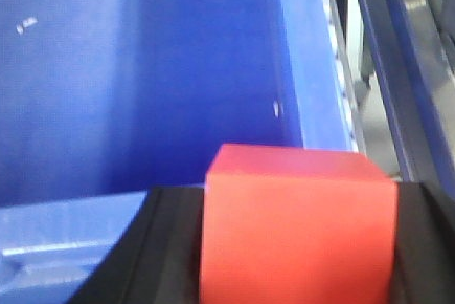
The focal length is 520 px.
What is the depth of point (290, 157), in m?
0.11
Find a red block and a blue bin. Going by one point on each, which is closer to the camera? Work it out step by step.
Red block: pixel (297, 245), depth ≈ 9.0 cm
Blue bin: pixel (144, 25), depth ≈ 42.9 cm
Comparison: 9.0 < 42.9
Closer: red block
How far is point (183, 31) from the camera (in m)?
0.42
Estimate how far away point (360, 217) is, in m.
0.09
